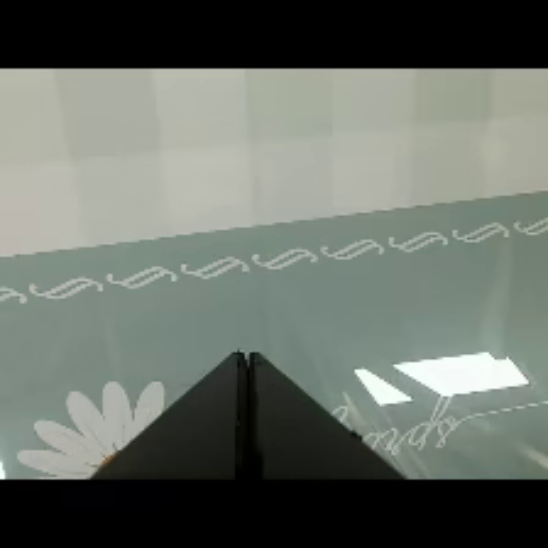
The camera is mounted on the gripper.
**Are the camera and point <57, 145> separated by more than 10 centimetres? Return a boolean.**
True

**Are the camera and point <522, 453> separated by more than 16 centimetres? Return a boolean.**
True

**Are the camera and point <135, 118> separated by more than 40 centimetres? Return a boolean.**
False

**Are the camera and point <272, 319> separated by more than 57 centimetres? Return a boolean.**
False

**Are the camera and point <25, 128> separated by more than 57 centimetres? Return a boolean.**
False

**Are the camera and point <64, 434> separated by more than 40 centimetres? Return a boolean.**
False

